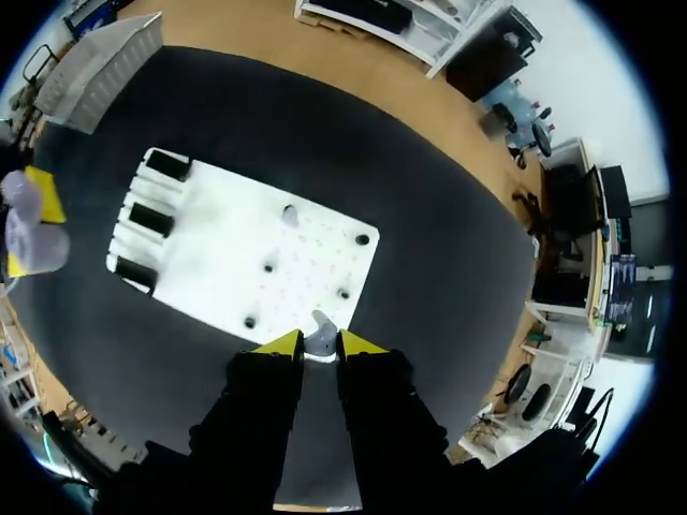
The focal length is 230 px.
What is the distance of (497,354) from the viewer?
0.305 m

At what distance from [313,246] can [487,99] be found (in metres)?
2.173

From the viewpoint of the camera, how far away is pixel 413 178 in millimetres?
269

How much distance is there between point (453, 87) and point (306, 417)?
2.163m

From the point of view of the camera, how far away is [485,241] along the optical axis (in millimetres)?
297

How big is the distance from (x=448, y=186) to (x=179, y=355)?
16.13 inches

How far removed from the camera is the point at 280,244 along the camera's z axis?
0.737ft

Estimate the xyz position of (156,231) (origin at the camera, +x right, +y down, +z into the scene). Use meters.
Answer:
(-0.170, -0.019, 0.177)

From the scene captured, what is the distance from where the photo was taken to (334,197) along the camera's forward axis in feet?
0.804

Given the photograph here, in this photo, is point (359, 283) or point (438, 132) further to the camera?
point (438, 132)

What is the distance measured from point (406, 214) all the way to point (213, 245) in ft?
0.727

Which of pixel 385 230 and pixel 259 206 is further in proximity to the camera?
pixel 385 230

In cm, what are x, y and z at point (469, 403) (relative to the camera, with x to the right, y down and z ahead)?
(26.4, 28.7, 29.0)

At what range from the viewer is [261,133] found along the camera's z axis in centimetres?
23.0

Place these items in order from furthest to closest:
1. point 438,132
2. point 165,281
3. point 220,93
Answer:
point 438,132 > point 220,93 > point 165,281

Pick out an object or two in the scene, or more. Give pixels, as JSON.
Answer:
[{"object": "small pale earbud", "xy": [319, 332]}]

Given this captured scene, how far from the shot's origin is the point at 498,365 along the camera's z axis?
307mm

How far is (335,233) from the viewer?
238 mm
